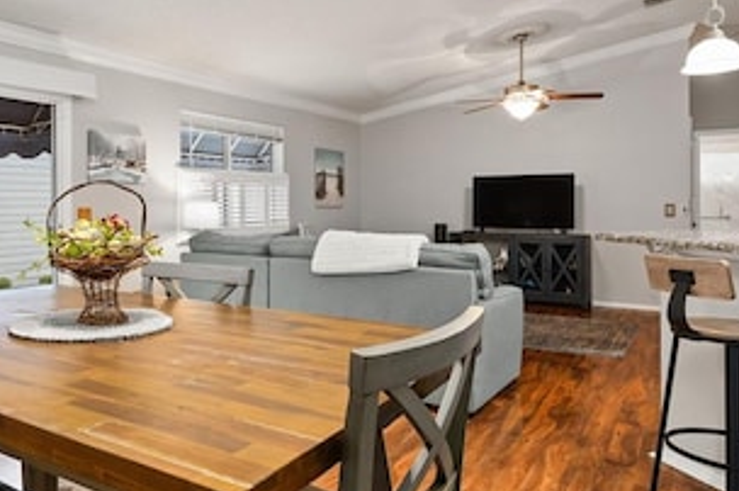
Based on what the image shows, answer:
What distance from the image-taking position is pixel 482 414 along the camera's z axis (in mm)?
3735

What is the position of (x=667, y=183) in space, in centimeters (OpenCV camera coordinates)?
(286, -67, 738)

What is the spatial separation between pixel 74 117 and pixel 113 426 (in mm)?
3784

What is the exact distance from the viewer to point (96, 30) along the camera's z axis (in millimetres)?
3880

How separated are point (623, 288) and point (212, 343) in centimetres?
681

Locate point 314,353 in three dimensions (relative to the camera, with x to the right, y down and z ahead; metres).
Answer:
(-0.13, 0.23, 1.41)

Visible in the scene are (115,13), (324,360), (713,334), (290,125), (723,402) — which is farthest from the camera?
(290,125)

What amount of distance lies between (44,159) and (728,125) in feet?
23.0

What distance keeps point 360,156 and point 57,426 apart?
26.0 ft

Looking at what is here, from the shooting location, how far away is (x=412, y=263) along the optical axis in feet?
12.1

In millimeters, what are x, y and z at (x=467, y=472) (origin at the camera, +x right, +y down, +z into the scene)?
(366, 953, 2953)

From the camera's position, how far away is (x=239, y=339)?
4.99 ft

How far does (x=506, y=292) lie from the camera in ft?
13.4

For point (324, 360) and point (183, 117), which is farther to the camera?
point (183, 117)

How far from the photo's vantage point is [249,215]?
20.8ft

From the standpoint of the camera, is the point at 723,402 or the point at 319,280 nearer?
the point at 723,402

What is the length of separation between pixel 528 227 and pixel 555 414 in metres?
4.04

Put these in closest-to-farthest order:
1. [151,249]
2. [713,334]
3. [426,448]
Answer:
[426,448] → [151,249] → [713,334]

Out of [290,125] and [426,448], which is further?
[290,125]

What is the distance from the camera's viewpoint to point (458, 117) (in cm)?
810

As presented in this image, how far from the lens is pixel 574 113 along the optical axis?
25.1 feet

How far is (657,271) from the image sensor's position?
269 centimetres

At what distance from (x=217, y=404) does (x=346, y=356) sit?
0.41 meters
